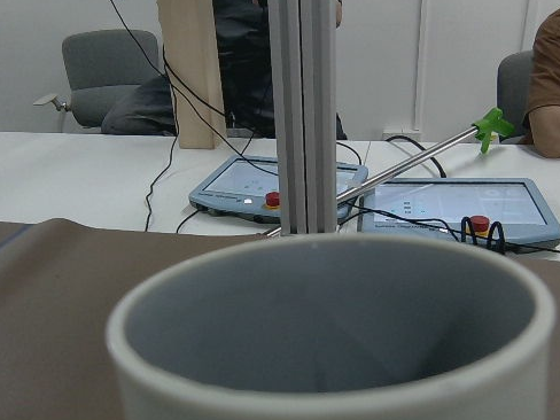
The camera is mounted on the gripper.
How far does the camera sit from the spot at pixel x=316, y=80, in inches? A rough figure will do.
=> 21
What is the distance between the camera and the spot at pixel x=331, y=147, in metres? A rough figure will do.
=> 0.56
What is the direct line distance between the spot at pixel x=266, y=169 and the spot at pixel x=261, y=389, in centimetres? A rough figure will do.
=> 96
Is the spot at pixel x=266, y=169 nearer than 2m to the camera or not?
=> yes
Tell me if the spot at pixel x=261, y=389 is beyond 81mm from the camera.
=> yes
